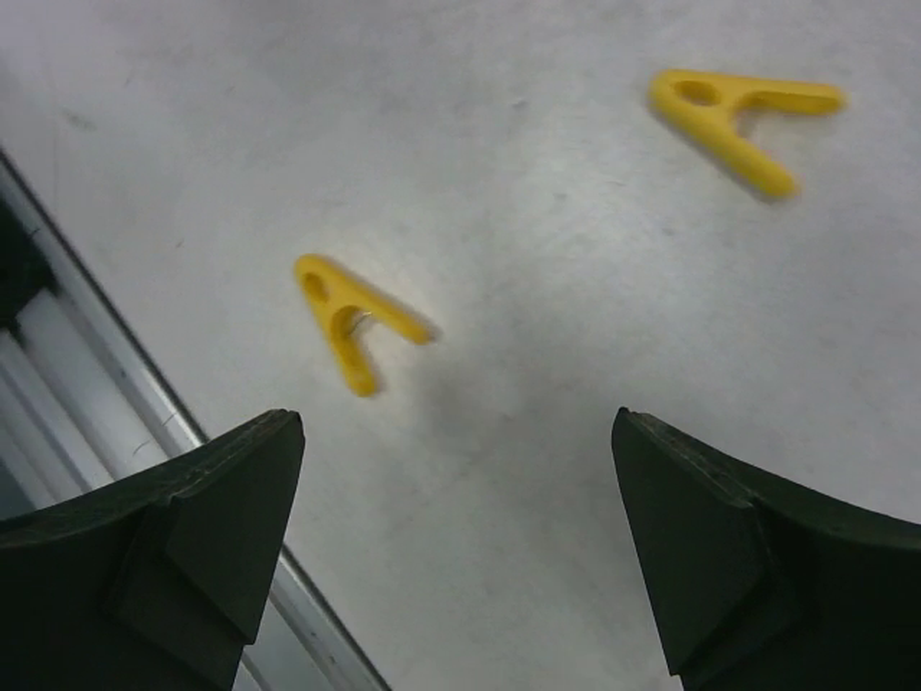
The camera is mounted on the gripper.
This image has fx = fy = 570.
> If this photo were rotated 90 degrees clockwise, would the yellow clothespin located at <337, 294> be above or below the yellow clip located at <701, 101>?
above
> Which direction, left or right in the image, do you nudge the yellow clothespin located at <337, 294> to move it farther from the yellow clip located at <701, 101>?
left
> With y measured upward from the image's bottom edge, is the y of the yellow clothespin located at <337, 294> less than the y of the yellow clip located at <701, 101>?
yes
